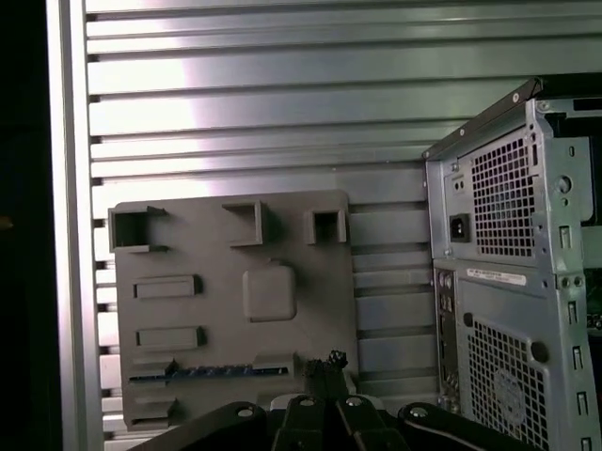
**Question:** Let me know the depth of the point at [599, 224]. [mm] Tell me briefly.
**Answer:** The z-distance from the camera to the point at [599, 224] is 188 mm.

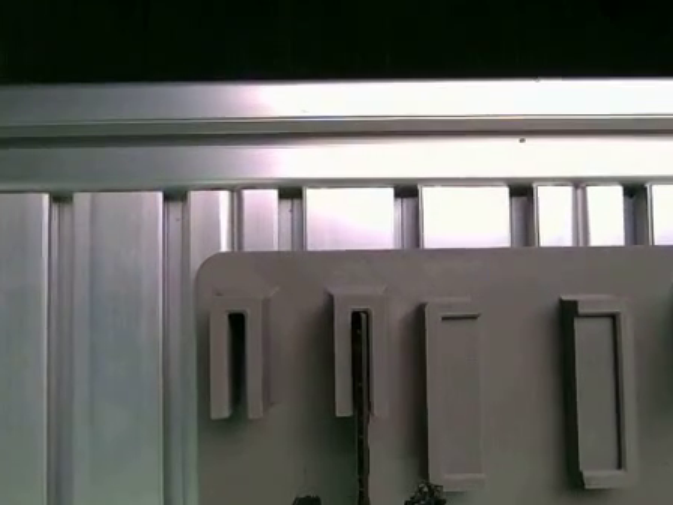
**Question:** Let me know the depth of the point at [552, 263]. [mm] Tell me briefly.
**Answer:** The z-distance from the camera to the point at [552, 263] is 199 mm.

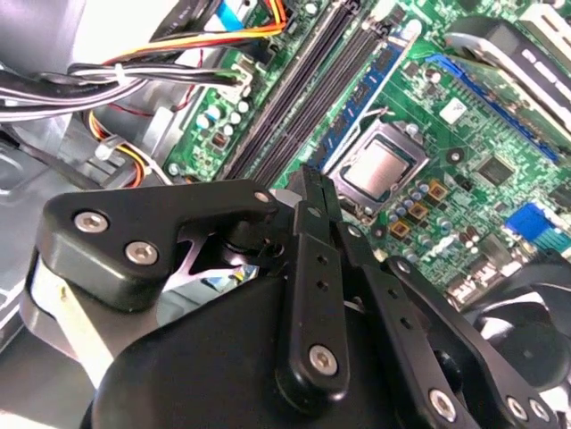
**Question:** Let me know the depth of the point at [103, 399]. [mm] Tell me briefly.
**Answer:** The z-distance from the camera to the point at [103, 399] is 53 mm.

